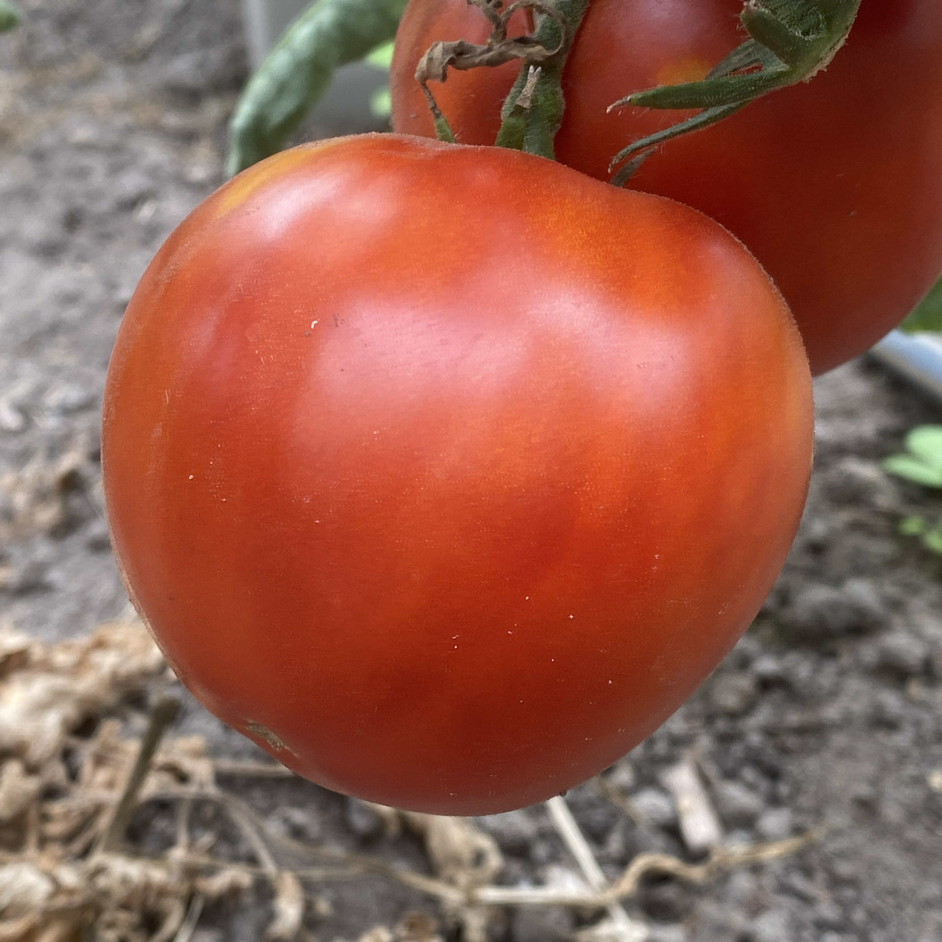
How far away does the ripe tomato on vine @ 452,463 sit from the point where this was shot? 18.0 centimeters
What's the z-distance of the spot at pixel 606,492 from the camera? 18.3 centimeters
How far away does the spot at pixel 466,257 sit from the point where this was shot? 18.5 centimeters
Give me the depth of the spot at pixel 678,632. 19.2 centimeters
If you measured straight from the ripe tomato on vine @ 452,463 to the spot at pixel 197,591 with a ruler, what would you get? 3.6 centimeters
